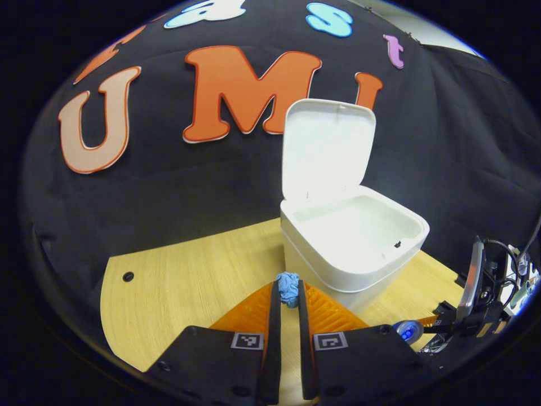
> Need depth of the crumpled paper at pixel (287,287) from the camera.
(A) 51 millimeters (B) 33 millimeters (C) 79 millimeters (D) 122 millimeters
(D)
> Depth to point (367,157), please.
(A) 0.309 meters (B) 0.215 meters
(A)
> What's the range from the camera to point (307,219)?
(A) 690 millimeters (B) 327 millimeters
(B)
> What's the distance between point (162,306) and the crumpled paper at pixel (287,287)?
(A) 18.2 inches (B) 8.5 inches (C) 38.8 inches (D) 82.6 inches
(A)
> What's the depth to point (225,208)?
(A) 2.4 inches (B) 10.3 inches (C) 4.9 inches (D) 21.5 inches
(D)
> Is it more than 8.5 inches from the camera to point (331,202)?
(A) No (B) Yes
(B)
